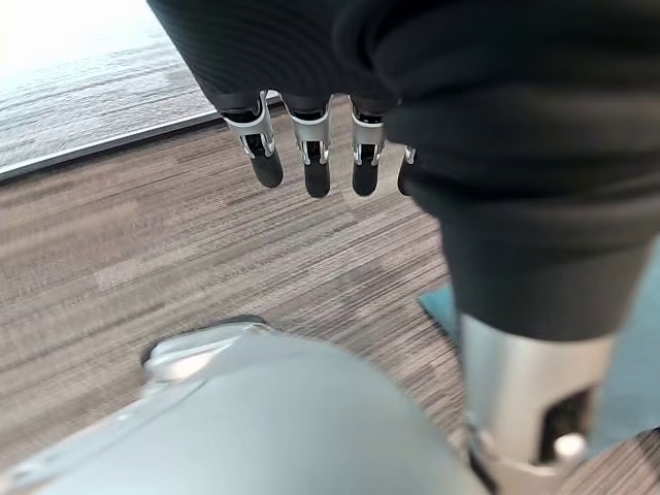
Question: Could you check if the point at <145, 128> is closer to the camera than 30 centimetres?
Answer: No.

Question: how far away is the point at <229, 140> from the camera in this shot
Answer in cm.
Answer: About 65.8 centimetres.

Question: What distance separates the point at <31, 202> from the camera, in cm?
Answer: About 55.1 centimetres.

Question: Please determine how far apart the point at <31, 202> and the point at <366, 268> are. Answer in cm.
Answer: About 59.7 centimetres.

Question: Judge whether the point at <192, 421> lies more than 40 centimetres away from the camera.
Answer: No.

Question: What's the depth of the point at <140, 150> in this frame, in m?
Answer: About 0.618 metres.

